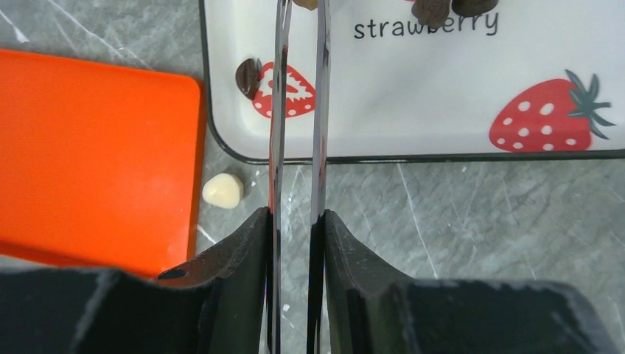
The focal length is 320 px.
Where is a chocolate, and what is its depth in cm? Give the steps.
Pixel: (248, 70)
Edges: (245, 96), (248, 59)
Size in pixels = sqrt((248 - 245)^2 + (96 - 59)^2) = 37 px
Real size: about 3.1 cm
Distance from the camera = focal length * real size / size in pixels = 320 * 3.1 / 37 = 26.8 cm
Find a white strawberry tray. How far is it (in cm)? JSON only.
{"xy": [483, 88], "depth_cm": 24.8}
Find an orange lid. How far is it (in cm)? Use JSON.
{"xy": [102, 123], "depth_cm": 29.8}
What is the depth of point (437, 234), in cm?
27.1
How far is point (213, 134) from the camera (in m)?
0.267
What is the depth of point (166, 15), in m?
0.275
